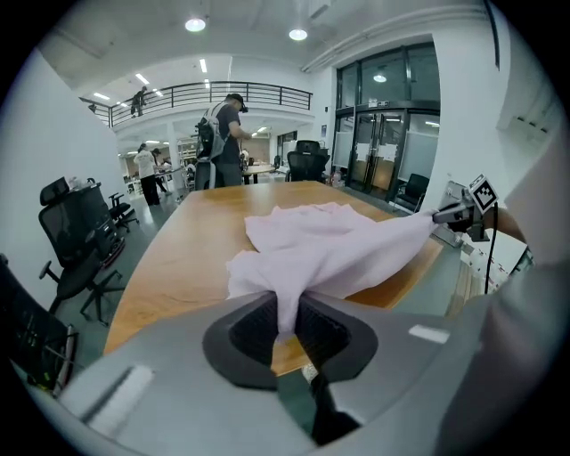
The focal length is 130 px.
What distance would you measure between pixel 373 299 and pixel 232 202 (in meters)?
0.651

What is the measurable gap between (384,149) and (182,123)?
20.884 feet

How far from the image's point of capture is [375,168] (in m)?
3.272

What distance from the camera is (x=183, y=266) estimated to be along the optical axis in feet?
0.891

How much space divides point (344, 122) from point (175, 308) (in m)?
5.807

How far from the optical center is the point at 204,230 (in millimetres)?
412

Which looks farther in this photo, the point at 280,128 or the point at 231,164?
the point at 280,128

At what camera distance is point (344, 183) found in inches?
173.28

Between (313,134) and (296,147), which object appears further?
(313,134)

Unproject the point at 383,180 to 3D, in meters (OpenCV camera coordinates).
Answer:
(2.782, -1.250, 3.130)

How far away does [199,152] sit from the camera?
115.1 cm

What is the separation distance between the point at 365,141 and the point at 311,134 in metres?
2.510

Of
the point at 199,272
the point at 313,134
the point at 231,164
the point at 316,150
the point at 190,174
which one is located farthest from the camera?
the point at 313,134

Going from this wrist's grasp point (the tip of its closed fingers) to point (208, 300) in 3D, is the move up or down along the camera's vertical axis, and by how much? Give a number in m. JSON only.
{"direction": "down", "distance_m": 0.086}

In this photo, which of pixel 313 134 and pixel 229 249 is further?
pixel 313 134

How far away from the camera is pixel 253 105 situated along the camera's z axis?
12.002 ft

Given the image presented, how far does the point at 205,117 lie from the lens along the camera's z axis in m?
0.993

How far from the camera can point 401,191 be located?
8.837ft

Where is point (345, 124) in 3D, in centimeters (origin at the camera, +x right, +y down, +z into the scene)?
(219.2, -359.4, 385.8)

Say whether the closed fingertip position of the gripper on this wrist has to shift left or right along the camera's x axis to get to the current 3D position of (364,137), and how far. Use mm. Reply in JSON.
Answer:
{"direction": "right", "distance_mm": 2465}

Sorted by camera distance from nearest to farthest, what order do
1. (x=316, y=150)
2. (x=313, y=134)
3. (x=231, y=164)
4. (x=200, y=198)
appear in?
(x=200, y=198), (x=231, y=164), (x=316, y=150), (x=313, y=134)

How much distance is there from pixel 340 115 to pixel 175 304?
5.816m

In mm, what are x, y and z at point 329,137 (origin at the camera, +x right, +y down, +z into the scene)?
(1664, -3197, 4247)

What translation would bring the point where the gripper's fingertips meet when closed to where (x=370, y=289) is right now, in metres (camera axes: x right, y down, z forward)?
(0.168, 0.077, 0.117)

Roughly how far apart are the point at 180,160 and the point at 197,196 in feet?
16.432

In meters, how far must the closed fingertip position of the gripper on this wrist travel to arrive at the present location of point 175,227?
0.515

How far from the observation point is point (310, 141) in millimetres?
1467
